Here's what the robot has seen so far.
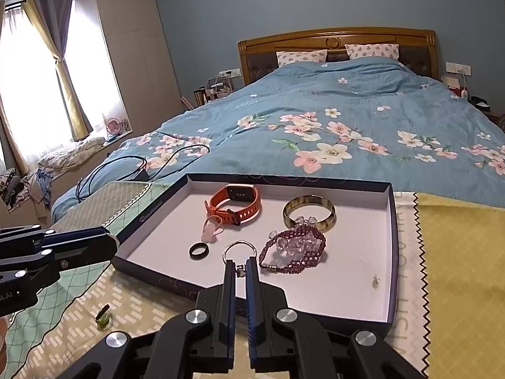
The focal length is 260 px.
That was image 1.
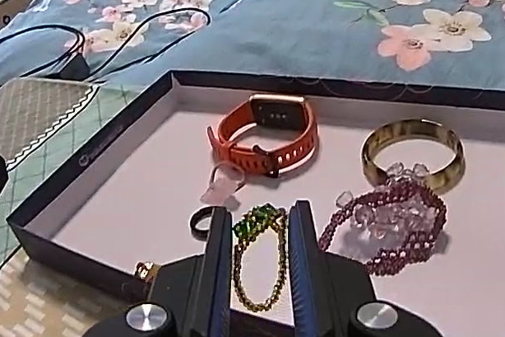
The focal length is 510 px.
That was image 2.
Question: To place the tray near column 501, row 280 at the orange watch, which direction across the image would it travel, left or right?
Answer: left

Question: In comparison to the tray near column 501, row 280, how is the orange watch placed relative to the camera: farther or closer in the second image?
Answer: farther

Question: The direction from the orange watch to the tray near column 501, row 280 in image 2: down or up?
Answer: down

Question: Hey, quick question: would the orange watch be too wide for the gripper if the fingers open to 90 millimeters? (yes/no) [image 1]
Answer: no

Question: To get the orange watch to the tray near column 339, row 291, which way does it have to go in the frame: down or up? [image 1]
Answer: down

